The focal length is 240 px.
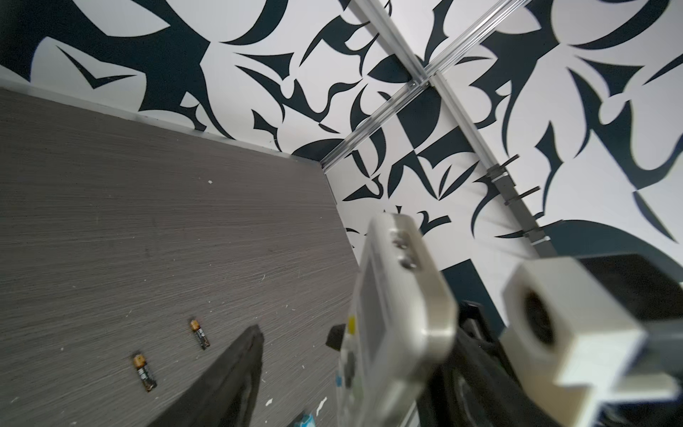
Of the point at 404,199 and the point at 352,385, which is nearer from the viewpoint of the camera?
the point at 352,385

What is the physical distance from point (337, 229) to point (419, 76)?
18.54 inches

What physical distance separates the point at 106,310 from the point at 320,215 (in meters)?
0.478

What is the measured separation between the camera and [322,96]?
623mm

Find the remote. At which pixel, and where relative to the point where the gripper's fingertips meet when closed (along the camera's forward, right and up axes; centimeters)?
(402, 315), offset (-3.1, 1.5, 2.3)

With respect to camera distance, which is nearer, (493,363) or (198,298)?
(493,363)

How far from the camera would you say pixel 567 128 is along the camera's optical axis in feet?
1.729

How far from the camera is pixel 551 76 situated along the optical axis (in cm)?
54.5

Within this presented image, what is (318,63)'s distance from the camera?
53.7 centimetres

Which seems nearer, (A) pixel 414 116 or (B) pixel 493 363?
(B) pixel 493 363

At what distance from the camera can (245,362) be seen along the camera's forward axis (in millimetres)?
82

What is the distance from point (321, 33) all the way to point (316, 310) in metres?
0.549

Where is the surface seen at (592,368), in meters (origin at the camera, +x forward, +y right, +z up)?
(0.078, 0.079, -0.050)

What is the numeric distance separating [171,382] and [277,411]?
0.551ft

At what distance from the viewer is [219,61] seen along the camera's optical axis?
1.459ft

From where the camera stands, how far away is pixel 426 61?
2.167 feet

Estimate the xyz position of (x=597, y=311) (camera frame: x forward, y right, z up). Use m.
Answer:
(0.076, 0.078, -0.032)

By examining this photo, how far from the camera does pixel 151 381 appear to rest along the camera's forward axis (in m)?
0.293
